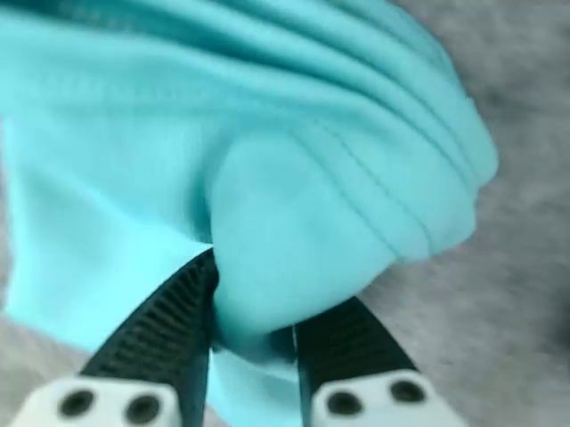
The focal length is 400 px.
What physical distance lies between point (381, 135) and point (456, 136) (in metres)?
0.02

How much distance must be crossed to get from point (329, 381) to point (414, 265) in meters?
0.08

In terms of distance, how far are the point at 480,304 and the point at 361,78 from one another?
4.41 inches

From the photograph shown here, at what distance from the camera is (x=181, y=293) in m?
0.11

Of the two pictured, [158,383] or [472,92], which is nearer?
[158,383]

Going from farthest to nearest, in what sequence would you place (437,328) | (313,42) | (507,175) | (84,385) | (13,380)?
(13,380) → (437,328) → (507,175) → (313,42) → (84,385)

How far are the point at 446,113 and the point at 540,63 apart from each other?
31 millimetres

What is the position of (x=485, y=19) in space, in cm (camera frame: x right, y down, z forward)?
(5.4, -5.0, 10.7)

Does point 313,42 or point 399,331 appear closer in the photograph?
point 313,42

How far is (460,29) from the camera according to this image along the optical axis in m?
0.11

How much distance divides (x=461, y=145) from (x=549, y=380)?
154 millimetres

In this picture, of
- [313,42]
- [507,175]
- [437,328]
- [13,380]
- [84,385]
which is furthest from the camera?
[13,380]

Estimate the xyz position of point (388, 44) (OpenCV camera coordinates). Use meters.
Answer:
(0.028, -0.042, 0.104)

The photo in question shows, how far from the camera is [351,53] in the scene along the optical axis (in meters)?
0.11

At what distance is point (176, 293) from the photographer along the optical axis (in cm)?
10.8

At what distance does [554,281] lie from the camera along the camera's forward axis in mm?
157

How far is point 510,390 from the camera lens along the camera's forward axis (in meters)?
0.20

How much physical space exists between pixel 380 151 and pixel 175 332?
6.8cm

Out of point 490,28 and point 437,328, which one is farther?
point 437,328

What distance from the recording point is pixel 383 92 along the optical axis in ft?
0.35

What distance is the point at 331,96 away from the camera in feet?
0.35

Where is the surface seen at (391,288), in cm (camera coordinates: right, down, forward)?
(4.4, 3.2, 16.3)

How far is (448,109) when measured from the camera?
0.11m
